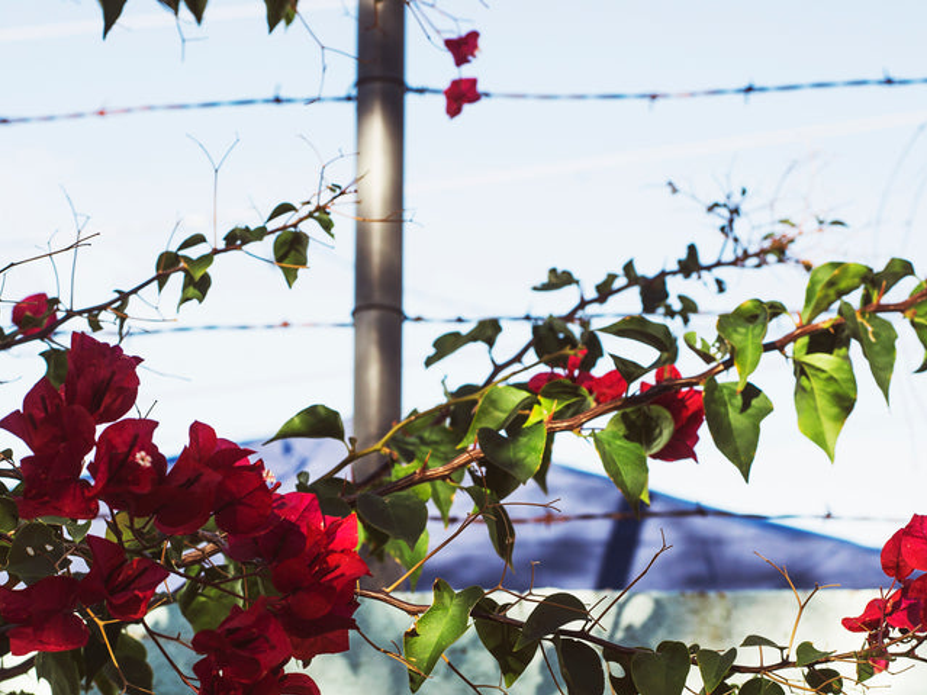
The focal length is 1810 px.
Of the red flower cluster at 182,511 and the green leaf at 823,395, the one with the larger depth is the green leaf.
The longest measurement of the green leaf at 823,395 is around 3 inches.
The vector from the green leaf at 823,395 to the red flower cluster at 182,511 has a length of 19 inches.
